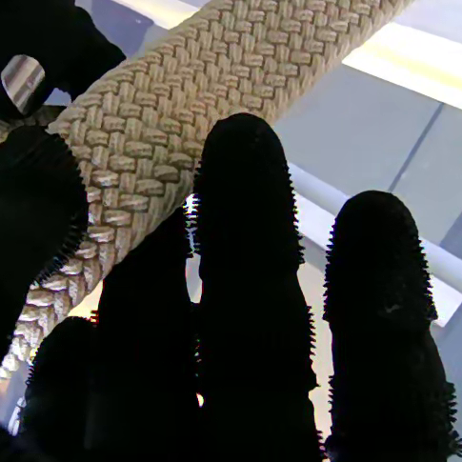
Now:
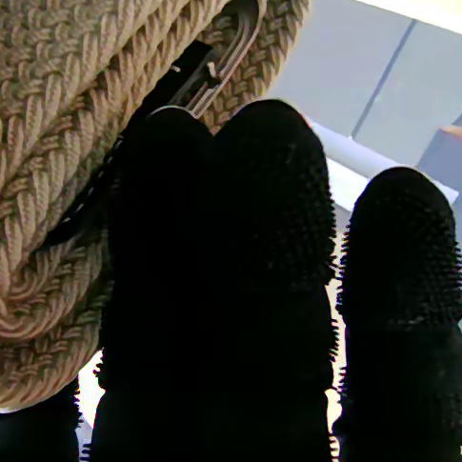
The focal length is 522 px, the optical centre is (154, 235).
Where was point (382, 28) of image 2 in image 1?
[409, 109]
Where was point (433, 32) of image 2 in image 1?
[461, 117]
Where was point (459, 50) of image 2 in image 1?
out of view
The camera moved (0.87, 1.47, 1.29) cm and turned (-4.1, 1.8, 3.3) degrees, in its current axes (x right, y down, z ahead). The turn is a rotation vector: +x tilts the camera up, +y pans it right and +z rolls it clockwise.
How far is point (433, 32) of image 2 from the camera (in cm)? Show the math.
In image 1: (461, 117)
Lens distortion: small
Corrected for the turn = (461, 117) rotated by (4.1, -1.8, -3.3) degrees = (437, 62)
Shift in y = 62 - 32 = 30 px
Pixels from centre = 62 - 235 = -173 px
Depth = (focal length * move down - pixels from centre * move ahead) / shift = (522 * 1.47 - (-173) * 1.29) / 30 = (767.34 - (-223.17)) / 30 = 990.51 / 30 = 33.0 cm
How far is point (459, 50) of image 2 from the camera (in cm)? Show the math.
In image 1: out of view, so can't triangulate
Depth: about 32.8 cm
